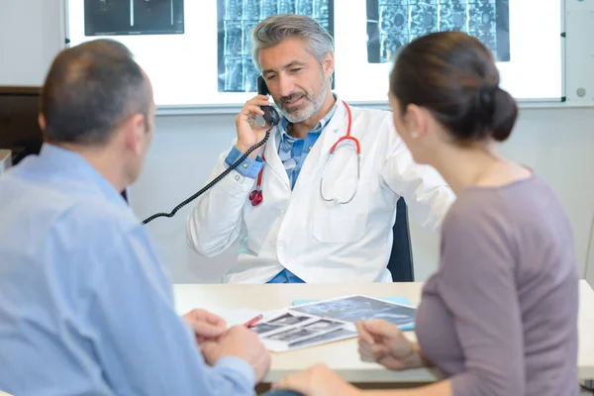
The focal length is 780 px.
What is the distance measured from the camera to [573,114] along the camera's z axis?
10.6ft

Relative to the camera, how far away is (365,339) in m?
1.43

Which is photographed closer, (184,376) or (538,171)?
(184,376)

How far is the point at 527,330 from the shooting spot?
1199mm

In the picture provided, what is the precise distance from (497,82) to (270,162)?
122 centimetres

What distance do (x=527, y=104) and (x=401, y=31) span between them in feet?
1.94

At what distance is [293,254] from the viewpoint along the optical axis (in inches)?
92.0

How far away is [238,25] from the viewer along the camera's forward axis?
3135 mm

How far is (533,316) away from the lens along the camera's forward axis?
1.19m

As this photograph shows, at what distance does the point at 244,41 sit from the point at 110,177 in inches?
79.7

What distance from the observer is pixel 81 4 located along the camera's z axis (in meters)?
3.10

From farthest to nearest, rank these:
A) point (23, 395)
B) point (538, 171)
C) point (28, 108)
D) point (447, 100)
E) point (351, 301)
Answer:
1. point (538, 171)
2. point (28, 108)
3. point (351, 301)
4. point (447, 100)
5. point (23, 395)

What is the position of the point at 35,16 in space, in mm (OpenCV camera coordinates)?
(-1053, -731, 3146)

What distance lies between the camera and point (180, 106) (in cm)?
315

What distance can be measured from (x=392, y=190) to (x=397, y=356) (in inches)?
40.4

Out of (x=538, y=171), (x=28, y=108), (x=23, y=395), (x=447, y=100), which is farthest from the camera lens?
(x=538, y=171)

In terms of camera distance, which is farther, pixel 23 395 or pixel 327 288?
pixel 327 288

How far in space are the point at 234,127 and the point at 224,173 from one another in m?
0.86

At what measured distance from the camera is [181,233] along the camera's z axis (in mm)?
3332

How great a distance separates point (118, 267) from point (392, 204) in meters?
1.47

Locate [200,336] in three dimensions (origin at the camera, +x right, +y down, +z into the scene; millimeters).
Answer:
(-187, 267, 1514)

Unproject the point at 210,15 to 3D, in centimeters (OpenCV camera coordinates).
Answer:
(-35, -73, 313)

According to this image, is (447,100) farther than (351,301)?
No
